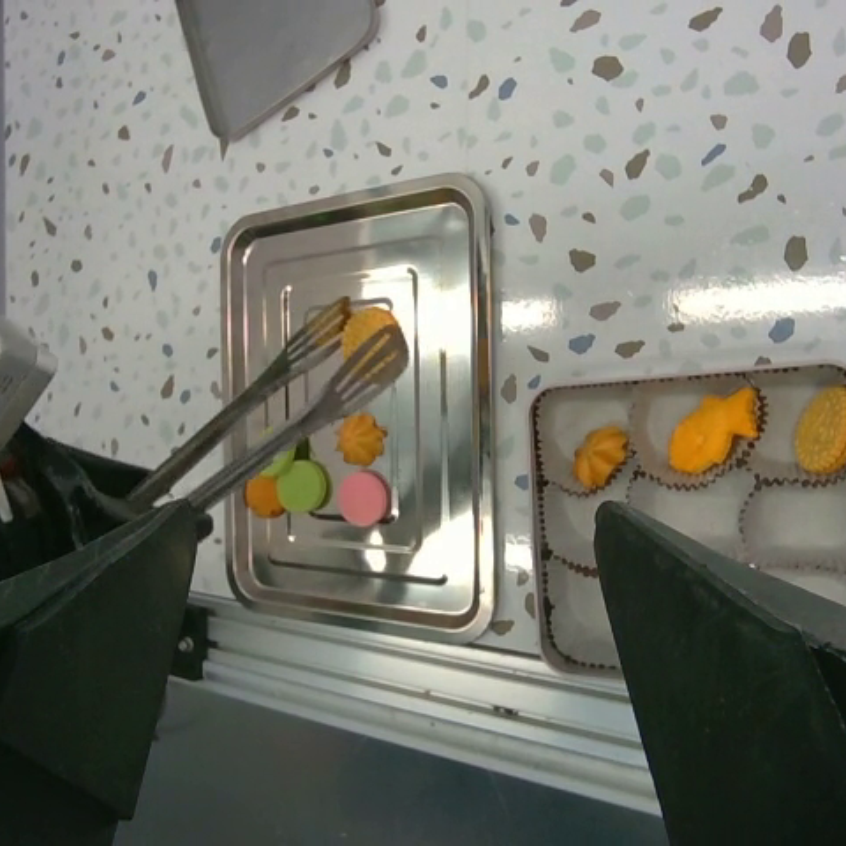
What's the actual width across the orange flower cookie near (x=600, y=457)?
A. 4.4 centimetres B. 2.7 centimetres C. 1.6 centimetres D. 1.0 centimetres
B

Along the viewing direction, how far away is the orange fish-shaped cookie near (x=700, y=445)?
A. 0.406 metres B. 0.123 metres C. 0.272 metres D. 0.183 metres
A

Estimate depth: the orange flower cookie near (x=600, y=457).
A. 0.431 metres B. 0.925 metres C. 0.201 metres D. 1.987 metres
A

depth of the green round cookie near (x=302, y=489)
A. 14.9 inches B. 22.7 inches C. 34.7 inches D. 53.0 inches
B

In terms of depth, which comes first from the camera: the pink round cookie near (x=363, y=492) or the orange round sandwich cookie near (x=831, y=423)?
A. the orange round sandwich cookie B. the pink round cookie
A

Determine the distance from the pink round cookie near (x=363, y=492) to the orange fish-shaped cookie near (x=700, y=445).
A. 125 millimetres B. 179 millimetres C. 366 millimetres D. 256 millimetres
D

